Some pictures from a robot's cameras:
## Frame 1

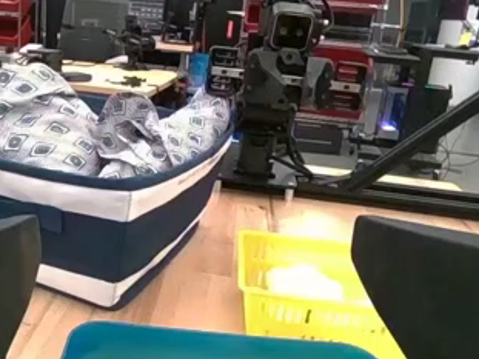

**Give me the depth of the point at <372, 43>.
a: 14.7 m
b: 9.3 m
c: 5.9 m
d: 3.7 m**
d: 3.7 m

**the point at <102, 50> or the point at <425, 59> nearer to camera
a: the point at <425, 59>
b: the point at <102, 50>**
b: the point at <102, 50>

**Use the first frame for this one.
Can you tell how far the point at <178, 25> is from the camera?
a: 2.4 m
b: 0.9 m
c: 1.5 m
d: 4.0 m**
d: 4.0 m

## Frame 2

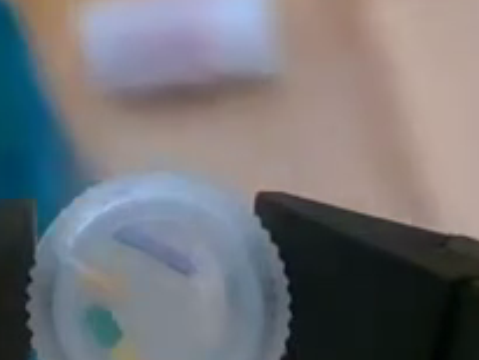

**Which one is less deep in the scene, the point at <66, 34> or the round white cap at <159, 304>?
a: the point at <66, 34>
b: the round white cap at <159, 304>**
b: the round white cap at <159, 304>

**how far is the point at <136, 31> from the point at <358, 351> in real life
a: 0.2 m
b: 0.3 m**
a: 0.2 m

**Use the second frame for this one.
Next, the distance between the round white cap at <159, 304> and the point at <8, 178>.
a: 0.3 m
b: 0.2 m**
b: 0.2 m

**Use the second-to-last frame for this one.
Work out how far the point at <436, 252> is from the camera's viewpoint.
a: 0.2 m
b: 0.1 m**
b: 0.1 m

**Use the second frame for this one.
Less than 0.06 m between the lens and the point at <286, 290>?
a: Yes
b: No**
b: No

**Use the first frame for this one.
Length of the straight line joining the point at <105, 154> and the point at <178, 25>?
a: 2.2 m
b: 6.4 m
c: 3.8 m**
c: 3.8 m

